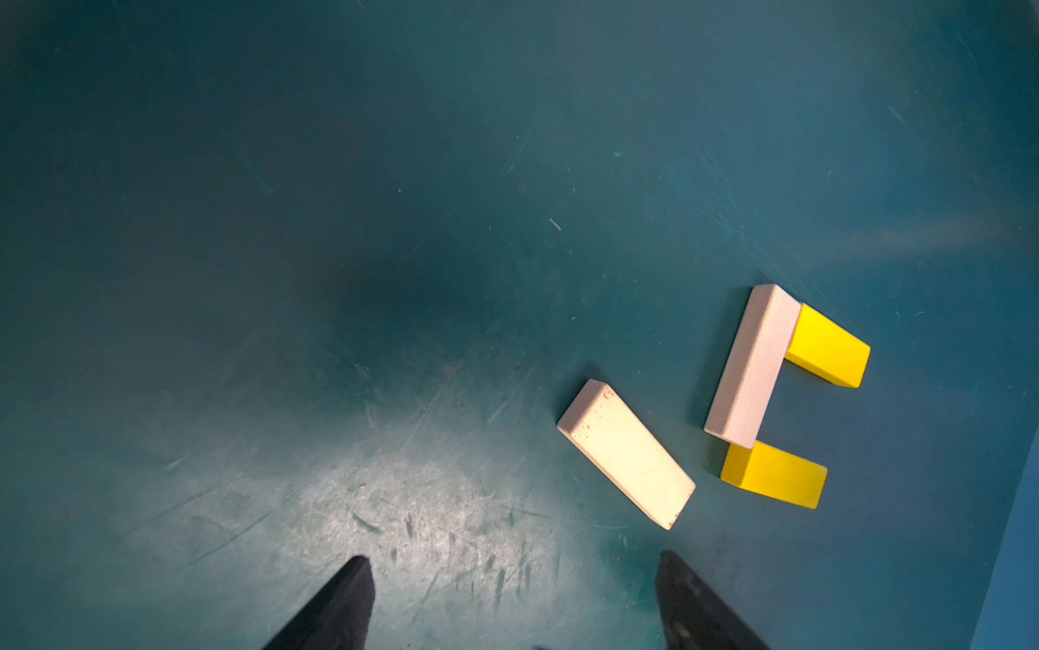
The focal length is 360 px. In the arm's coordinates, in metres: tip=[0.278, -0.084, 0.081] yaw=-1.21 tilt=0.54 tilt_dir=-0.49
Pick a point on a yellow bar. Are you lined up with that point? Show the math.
Yellow bar: at (763, 470)
Going straight down, the gripper lands at: (454, 438)
Error right in the image ≈ 0.186 m
Error up in the image ≈ -0.046 m
Image right, in the arm's axes = (cos(yaw), sin(yaw)) = (cos(-1.21), sin(-1.21)) = (0.353, -0.936)
Image up, in the arm's axes = (-sin(yaw), cos(yaw)) = (0.936, 0.353)
Move = error right × image right + error up × image up = 0.186 × (0.353, -0.936) + (-0.046) × (0.936, 0.353) = (0.023, -0.190) m
Target = tip + move = (0.278, -0.084) + (0.023, -0.190) = (0.301, -0.274) m
Distance to move = √(0.023² + (-0.190)²) = 0.191 m
Lined up (within 0.02 m)? 0.191 ≥ 0.02, so no
